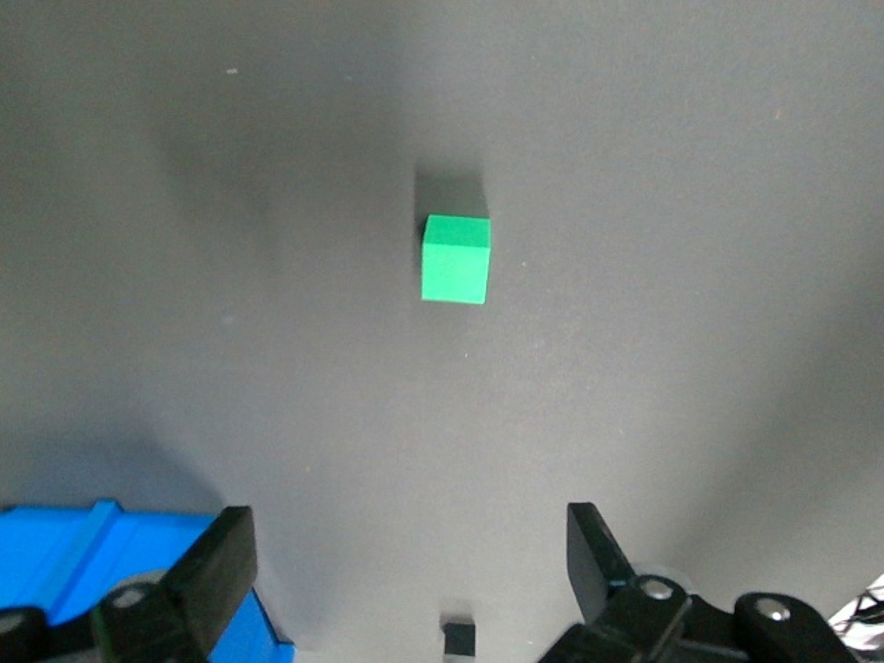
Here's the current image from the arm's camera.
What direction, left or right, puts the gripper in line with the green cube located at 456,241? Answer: right
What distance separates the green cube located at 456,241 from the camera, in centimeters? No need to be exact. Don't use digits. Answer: twenty-eight centimetres
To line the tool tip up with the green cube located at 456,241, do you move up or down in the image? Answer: up
